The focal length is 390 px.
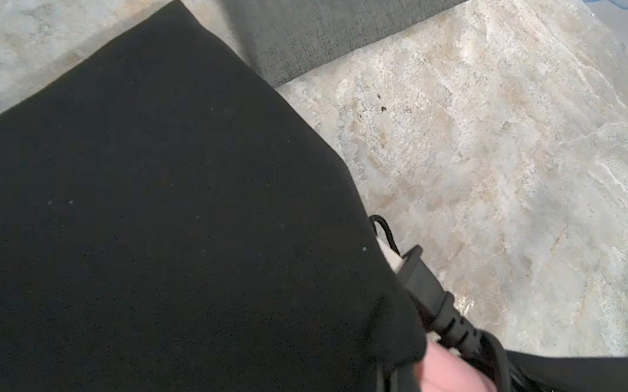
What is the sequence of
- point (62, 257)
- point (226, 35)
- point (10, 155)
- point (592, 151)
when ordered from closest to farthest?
1. point (62, 257)
2. point (10, 155)
3. point (226, 35)
4. point (592, 151)

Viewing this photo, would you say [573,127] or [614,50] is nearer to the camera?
[573,127]

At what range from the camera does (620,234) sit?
0.33 metres

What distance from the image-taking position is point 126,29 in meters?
0.28

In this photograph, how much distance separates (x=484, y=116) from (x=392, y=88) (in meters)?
0.09

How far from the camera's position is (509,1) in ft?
1.14

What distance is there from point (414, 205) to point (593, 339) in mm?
190

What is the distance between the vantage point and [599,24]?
370 mm

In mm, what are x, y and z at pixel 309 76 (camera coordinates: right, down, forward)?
(-2, -85, 296)

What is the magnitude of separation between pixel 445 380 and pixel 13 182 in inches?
7.68

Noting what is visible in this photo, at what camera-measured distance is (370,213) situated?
11.32 inches

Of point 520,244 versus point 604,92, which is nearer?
point 520,244

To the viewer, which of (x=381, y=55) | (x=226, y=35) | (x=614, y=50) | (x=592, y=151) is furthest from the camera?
(x=614, y=50)

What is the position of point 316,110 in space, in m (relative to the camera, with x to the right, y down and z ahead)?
(0.003, -0.060, 0.293)

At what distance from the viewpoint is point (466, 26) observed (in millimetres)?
332

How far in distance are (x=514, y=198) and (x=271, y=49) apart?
226mm

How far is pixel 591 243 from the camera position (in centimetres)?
32.0

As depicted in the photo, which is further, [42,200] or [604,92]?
[604,92]

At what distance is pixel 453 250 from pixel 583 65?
0.803 feet

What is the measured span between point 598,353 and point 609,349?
13mm

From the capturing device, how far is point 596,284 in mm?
314

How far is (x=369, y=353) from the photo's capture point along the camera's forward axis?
0.347 feet

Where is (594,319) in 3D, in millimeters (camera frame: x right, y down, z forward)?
(239, 99, 308)
